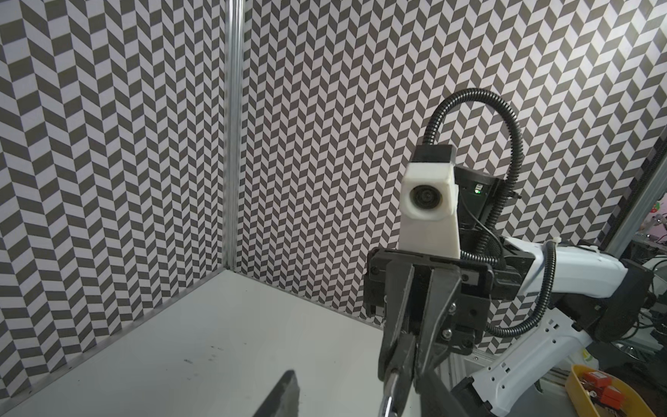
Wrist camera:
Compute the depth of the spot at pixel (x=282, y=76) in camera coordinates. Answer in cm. 72.5
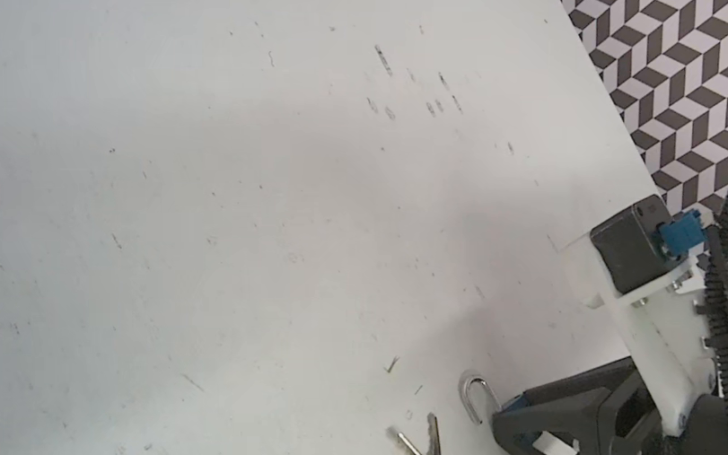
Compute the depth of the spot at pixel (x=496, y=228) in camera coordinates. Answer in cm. 40.0
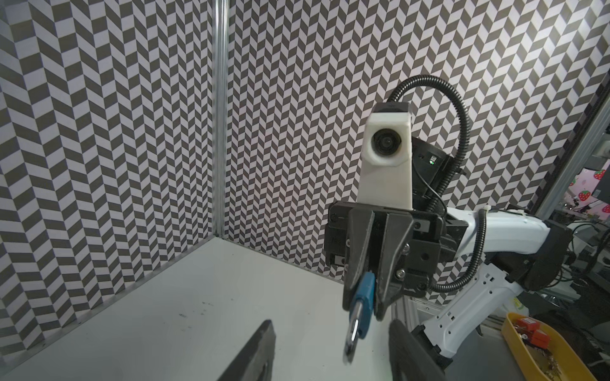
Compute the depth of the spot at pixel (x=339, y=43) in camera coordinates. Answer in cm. 58.8
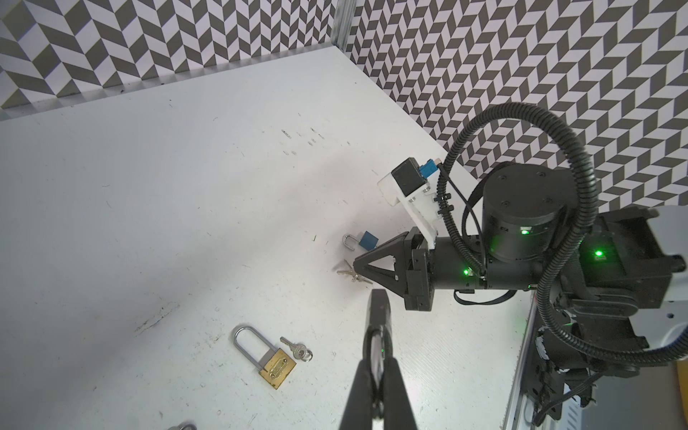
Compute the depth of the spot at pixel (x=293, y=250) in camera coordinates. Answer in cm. 33.8
